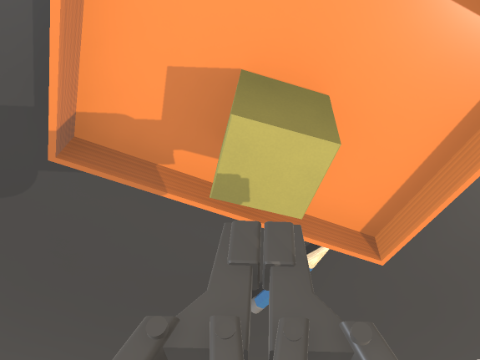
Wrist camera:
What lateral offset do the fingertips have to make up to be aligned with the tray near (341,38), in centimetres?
2.7 cm right

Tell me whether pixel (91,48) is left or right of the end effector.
Left

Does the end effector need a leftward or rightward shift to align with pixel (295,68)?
Right

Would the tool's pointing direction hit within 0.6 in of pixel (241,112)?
No

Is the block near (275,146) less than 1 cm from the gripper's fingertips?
No

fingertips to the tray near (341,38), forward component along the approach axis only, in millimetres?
59 mm

